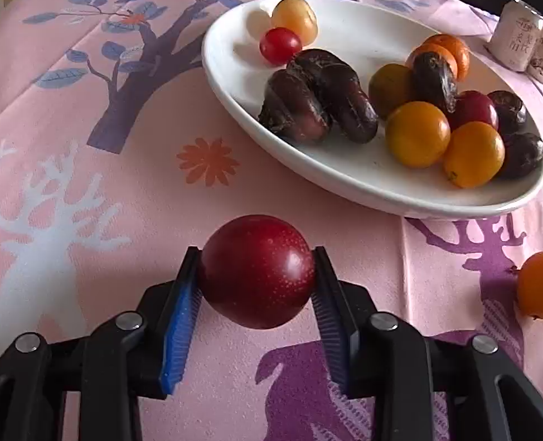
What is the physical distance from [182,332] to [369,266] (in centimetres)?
9.9

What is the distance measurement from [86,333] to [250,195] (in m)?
0.101

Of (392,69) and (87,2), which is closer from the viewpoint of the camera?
(392,69)

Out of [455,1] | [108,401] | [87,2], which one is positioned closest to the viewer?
[108,401]

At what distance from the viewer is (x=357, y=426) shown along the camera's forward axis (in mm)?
117

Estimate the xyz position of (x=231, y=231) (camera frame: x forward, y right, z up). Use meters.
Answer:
(0.105, -0.012, -0.003)

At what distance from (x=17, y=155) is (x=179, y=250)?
117 millimetres

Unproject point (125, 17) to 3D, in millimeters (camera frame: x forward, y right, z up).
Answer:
(268, -142, 194)

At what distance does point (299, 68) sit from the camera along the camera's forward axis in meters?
0.192

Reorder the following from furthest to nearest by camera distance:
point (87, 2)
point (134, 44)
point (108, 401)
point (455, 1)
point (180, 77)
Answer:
point (455, 1), point (87, 2), point (134, 44), point (180, 77), point (108, 401)

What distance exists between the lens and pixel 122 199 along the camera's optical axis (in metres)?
0.157

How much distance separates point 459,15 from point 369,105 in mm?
443

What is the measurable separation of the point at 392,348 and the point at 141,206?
129mm

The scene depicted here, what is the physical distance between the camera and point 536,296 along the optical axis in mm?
137

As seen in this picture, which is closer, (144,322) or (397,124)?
(144,322)

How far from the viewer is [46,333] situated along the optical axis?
11.5 centimetres

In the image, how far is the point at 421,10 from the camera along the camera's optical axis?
1.268ft

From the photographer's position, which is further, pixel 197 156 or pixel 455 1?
pixel 455 1

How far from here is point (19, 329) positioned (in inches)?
4.41

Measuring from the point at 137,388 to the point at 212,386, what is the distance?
0.190 ft

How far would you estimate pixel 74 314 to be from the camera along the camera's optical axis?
0.123 m

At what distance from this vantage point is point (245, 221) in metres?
0.107

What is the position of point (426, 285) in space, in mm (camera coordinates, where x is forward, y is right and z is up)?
(155, 76, -34)
